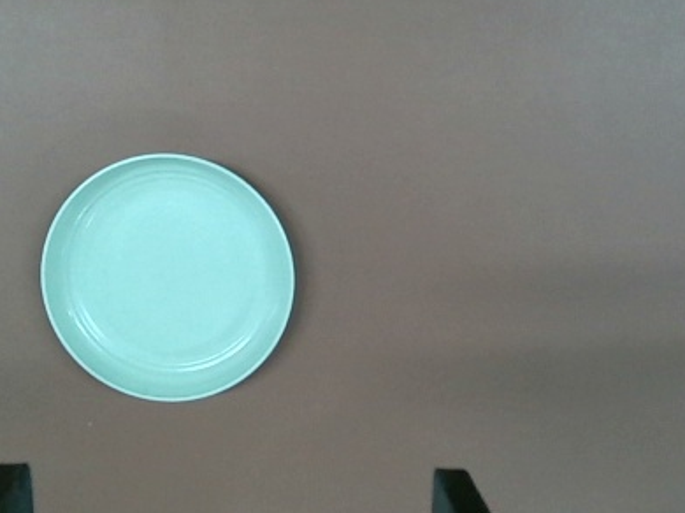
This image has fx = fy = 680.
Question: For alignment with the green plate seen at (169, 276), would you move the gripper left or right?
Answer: Left.

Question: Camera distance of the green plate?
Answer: 552 millimeters.

